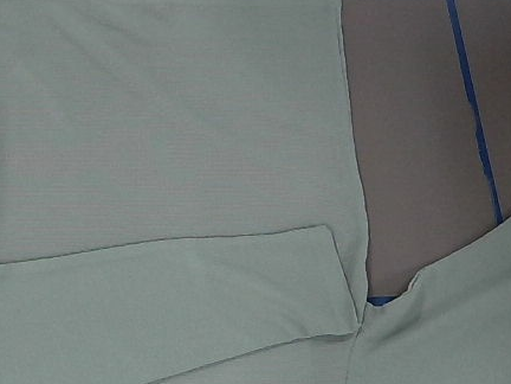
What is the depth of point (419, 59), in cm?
97.5
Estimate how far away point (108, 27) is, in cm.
97.2
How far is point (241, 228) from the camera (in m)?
0.88
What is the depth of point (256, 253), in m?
0.85
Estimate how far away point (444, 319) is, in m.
0.83
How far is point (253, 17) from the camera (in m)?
0.99
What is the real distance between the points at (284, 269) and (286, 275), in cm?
0.7
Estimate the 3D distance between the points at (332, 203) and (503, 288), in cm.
19.6
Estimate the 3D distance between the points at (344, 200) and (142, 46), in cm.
29.8
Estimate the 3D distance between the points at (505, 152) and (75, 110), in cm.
49.2
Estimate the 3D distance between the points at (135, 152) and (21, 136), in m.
0.13
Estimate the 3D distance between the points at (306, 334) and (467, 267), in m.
0.19
